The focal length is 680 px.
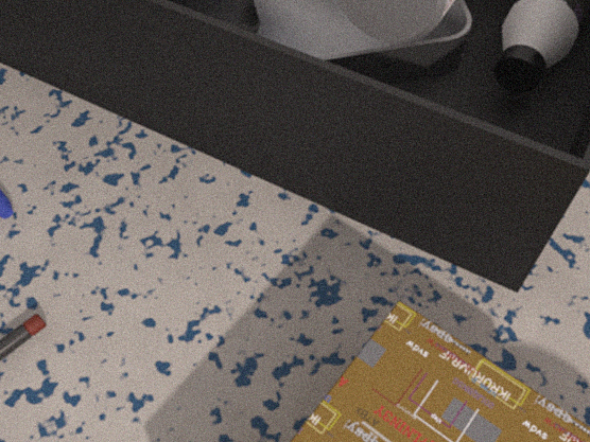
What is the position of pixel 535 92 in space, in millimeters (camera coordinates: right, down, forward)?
(164, -88, 466)

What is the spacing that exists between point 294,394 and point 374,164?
0.424 feet

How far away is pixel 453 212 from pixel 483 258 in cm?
3.8

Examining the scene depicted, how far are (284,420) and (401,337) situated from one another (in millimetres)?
88

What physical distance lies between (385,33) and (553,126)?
13.0cm

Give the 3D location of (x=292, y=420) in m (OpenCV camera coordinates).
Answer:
(-0.001, 0.104, 0.356)

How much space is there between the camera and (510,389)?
0.295 m

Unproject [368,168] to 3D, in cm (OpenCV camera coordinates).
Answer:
(4.0, -2.9, 36.8)

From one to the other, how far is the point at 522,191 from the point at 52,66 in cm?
31.5

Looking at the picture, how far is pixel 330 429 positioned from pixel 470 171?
0.452 ft

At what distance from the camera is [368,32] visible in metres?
0.425

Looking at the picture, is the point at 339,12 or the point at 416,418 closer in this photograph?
the point at 416,418

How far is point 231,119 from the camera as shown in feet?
1.307

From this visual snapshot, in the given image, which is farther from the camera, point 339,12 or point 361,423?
point 339,12

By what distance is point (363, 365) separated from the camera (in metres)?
0.302

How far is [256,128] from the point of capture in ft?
1.291

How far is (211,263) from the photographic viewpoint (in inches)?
15.96

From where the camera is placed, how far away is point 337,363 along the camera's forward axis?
0.372m

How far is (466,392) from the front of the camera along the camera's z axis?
0.295m

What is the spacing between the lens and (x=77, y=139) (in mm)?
456
